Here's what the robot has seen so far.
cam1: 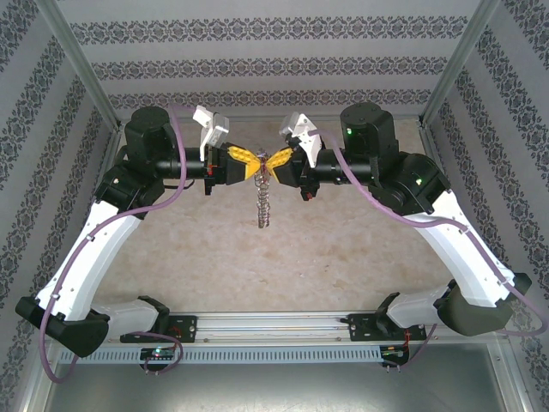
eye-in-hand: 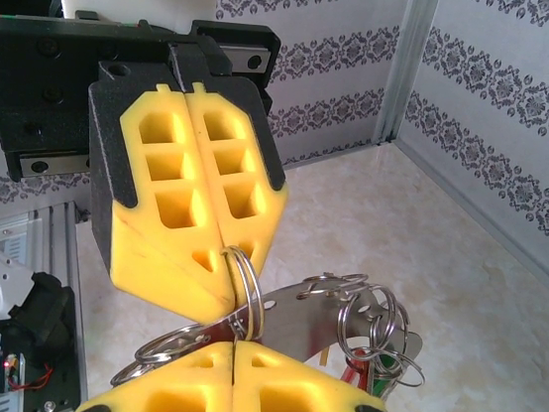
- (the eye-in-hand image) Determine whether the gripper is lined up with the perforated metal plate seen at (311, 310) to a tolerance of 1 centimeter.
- No.
